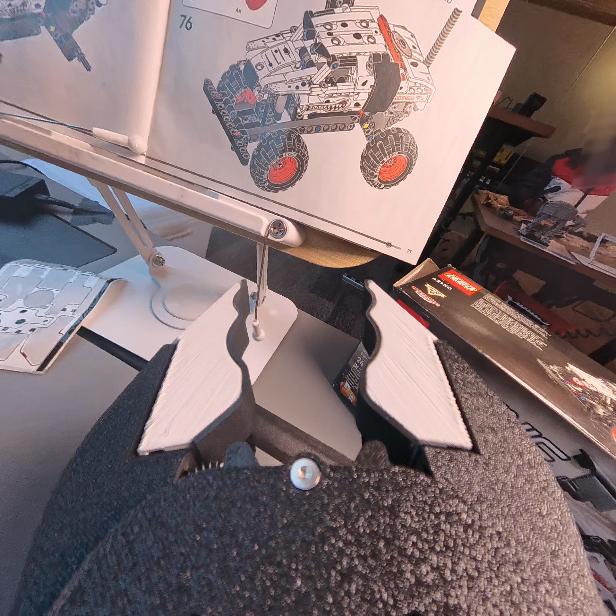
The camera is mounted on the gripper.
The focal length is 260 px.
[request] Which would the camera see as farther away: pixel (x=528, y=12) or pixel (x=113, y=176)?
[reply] pixel (x=528, y=12)
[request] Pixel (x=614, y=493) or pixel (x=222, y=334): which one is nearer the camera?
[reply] pixel (x=222, y=334)
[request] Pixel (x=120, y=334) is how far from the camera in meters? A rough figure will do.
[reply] approximately 0.26 m
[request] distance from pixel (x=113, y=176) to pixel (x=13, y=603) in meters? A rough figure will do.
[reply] approximately 0.24 m
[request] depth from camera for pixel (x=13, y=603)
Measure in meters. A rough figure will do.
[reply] approximately 0.13 m
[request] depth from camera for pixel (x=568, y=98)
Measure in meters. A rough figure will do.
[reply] approximately 2.30 m
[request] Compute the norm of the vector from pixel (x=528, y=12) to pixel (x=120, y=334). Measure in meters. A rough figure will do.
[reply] approximately 3.74 m
